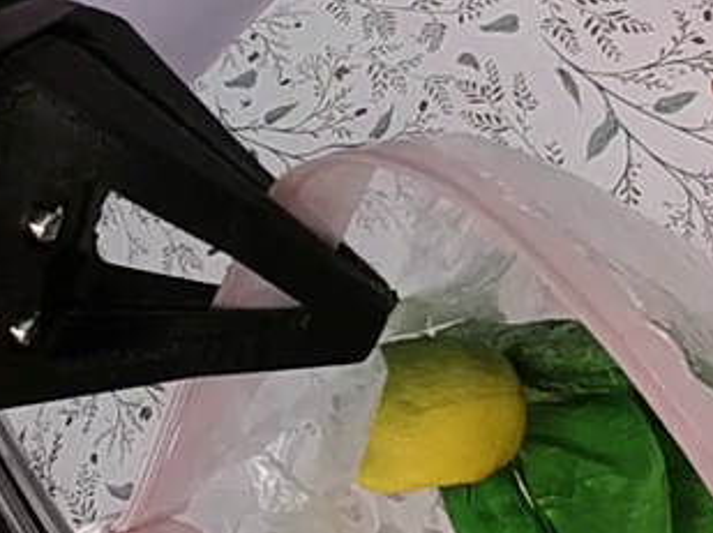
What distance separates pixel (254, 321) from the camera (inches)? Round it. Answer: 6 inches.
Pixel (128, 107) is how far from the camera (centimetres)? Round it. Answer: 12 centimetres.
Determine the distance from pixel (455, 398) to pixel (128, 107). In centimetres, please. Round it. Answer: 17 centimetres.
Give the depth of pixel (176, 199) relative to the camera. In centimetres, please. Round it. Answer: 12 centimetres.
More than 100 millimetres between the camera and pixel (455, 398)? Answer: Yes.
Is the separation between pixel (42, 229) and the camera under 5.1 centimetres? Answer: No.
